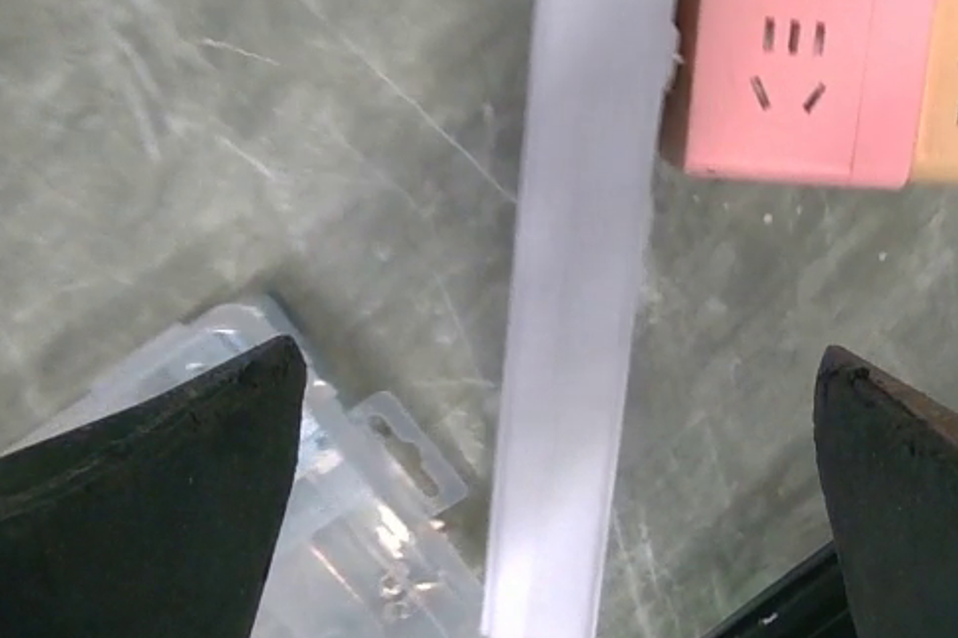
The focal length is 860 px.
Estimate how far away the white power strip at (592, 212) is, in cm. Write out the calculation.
Actual size: about 3.0 cm
Opposite edges: (518, 204), (648, 219)
Apparent size = sqrt((648 - 518)^2 + (219 - 204)^2) = 131 px
Distance = focal length * actual size / apparent size = 860 * 3.0 / 131 = 19.7 cm
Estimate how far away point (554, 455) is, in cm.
20.8
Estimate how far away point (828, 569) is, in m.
0.321
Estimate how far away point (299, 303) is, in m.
0.272
